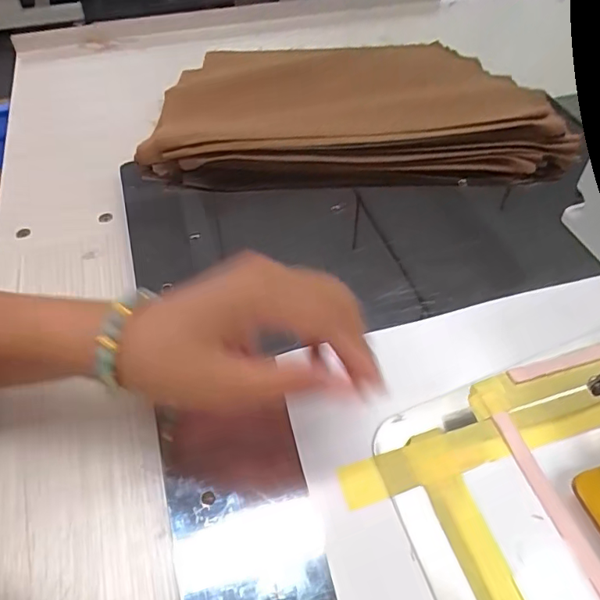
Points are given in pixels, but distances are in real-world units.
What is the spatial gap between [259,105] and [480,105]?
0.232m

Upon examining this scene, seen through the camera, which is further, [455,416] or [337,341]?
[455,416]

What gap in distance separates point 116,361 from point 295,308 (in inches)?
3.54

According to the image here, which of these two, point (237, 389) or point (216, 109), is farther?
point (216, 109)

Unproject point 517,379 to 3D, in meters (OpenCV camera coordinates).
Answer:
(0.139, 0.051, 0.332)

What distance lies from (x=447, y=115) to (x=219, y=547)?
0.460m

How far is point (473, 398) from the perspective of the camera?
0.321 m

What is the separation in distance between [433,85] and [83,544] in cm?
54.5

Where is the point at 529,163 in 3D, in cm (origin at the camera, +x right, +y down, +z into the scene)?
(20.6, -12.3, 46.6)

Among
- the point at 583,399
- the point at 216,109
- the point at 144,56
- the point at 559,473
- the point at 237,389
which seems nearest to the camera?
the point at 237,389

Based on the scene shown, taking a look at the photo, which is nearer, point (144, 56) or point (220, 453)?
point (220, 453)

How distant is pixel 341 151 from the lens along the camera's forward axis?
1.523 feet

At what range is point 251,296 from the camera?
0.246 meters

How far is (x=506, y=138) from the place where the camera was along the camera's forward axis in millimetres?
468

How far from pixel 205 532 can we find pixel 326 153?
0.325 meters

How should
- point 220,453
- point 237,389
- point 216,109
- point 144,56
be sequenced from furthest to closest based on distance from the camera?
1. point 144,56
2. point 216,109
3. point 220,453
4. point 237,389

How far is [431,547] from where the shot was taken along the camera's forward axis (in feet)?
0.878

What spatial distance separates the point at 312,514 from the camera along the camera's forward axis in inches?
10.84

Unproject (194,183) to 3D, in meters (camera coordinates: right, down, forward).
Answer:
(-0.098, -0.108, 0.480)

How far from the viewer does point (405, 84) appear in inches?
22.55

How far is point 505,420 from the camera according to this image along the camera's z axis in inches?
12.28

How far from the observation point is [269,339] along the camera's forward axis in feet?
0.810
